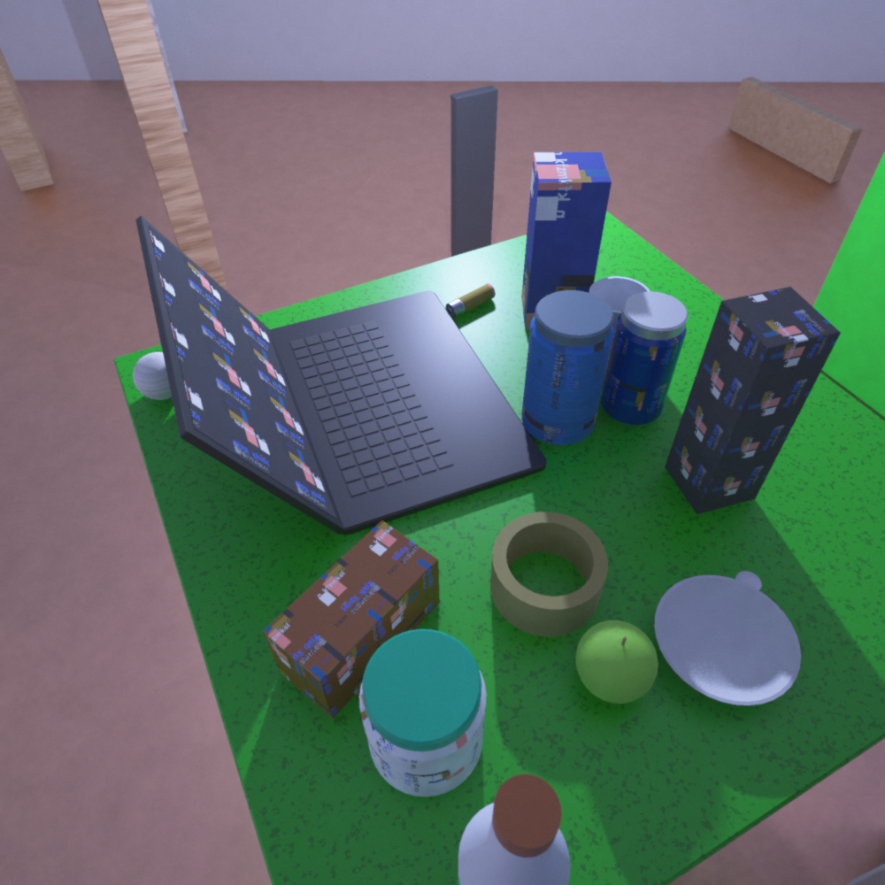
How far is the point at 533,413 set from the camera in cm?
74.6

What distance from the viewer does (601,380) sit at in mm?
710

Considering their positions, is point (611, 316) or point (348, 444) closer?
point (611, 316)

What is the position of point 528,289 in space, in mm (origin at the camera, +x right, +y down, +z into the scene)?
(105, -186, 856)

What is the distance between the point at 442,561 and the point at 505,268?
0.495m

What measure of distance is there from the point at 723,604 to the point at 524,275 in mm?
481

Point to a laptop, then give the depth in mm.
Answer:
(334,399), 800 mm

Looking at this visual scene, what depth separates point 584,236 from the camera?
31.55 inches

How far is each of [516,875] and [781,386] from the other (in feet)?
1.419

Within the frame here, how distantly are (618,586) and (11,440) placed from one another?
175.7cm

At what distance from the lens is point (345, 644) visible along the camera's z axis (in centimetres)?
53.3

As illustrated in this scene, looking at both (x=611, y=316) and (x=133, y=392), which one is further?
(x=133, y=392)

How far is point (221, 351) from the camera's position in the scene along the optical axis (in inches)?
27.08

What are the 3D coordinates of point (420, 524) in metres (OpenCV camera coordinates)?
(-0.022, 0.081, 0.697)

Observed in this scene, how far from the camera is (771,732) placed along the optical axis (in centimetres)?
55.6

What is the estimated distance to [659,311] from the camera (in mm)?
702

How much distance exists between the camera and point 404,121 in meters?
3.121
